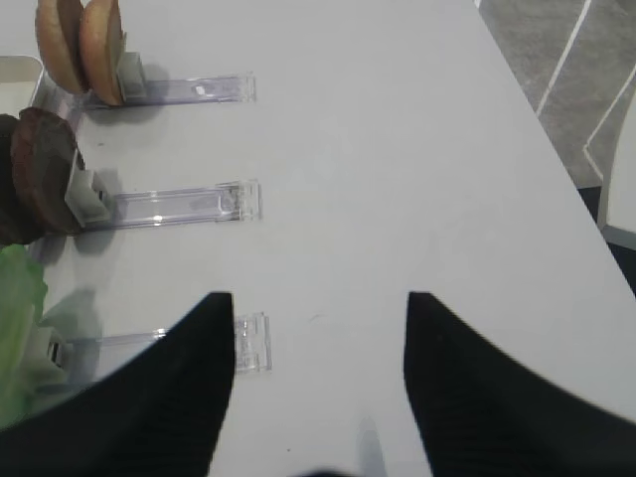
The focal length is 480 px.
Estimate the camera's range to the spot at (136,198). Measure in m. Return JSON.
=> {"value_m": 0.411}
Depth estimate for the spot at (551,201), please. Measure in m. Return JSON.
=> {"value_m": 0.414}
Check whether the distance from the camera to the spot at (312,166) exceeds 0.7 m. Return JSON.
=> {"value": false}
distance camera the spot at (273,402)
Measure in m. Return JSON.
=> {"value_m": 0.315}
How far is the spot at (67,185) from me, looking through this camera? Measure in m. Return JSON.
=> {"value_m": 0.354}
How far does the camera sit from the spot at (182,145)? Measure in m. Return JSON.
=> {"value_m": 0.447}
